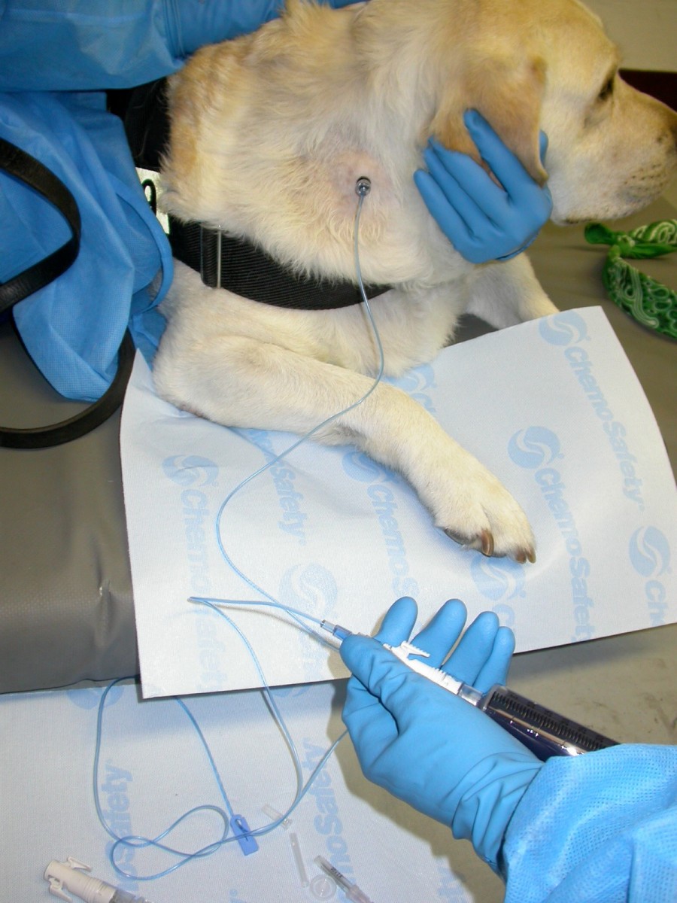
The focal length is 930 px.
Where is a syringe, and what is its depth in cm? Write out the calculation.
Location: (504, 708)
Opposite edges: (322, 621), (601, 749)
Span in pixels = √((601 - 322)² + (749 - 621)²) = 307 px
Real span ≈ 20.1 cm
Distance = focal length · real span / span in pixels = 930 · 20.1 / 307 = 60.9 cm
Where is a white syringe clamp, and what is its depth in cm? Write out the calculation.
Location: (423, 667)
Opposite edges: (384, 643), (459, 689)
Span in pixels = √((459 - 384)² + (689 - 643)²) = 88 px
Real span ≈ 6.1 cm
Distance = focal length · real span / span in pixels = 930 · 6.1 / 88 = 64.5 cm
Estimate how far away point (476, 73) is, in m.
0.690
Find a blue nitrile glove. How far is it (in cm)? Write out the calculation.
Location: (438, 722)
Opposite edges: (392, 606), (495, 866)
Span in pixels = √((495 - 392)² + (866 - 606)²) = 280 px
Real span ≈ 17.8 cm
Distance = focal length · real span / span in pixels = 930 · 17.8 / 280 = 59.1 cm
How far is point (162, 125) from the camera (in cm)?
80.8
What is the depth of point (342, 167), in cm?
77.3
